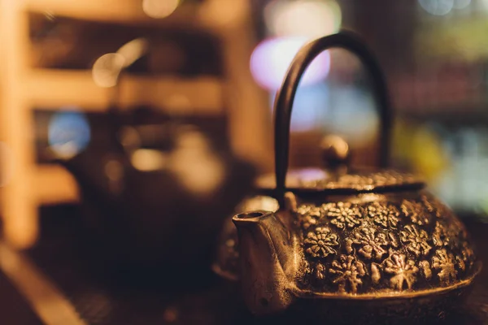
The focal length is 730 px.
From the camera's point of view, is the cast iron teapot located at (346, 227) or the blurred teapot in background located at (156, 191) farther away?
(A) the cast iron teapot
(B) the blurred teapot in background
(B) the blurred teapot in background
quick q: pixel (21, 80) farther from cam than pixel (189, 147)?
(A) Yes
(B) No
(A) Yes
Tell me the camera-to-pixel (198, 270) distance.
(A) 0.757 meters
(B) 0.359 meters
(A) 0.757 meters
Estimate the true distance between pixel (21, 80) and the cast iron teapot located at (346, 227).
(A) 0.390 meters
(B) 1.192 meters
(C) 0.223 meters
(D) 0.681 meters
(D) 0.681 meters
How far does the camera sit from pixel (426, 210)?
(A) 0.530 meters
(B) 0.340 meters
(A) 0.530 meters
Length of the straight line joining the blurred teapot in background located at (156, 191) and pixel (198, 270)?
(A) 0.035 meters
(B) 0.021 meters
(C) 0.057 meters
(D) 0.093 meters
(D) 0.093 meters
